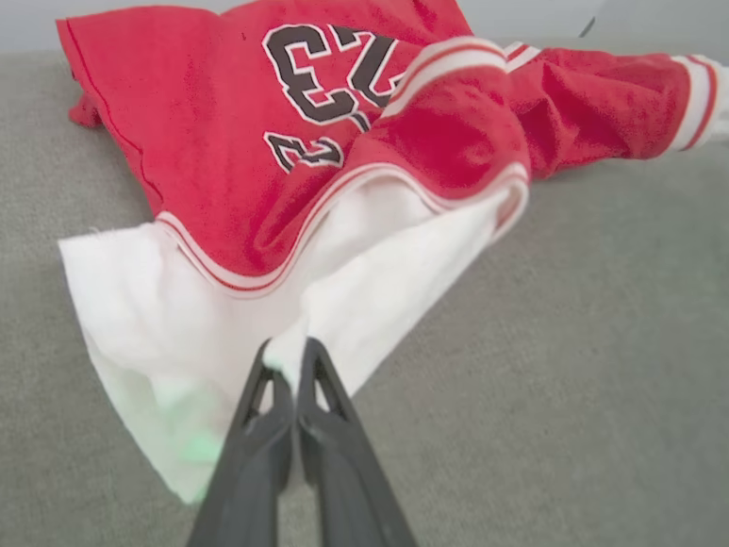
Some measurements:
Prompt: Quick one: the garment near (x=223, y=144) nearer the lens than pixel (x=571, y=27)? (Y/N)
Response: Y

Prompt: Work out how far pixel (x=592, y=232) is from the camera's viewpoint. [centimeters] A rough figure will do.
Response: Approx. 33 cm

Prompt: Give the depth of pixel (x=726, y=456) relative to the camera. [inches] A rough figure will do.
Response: Approx. 11 in

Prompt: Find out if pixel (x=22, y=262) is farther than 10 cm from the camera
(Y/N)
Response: Y

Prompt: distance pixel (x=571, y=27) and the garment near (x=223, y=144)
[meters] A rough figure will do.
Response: Approx. 0.54 m

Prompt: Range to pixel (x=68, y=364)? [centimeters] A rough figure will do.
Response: Approx. 19 cm

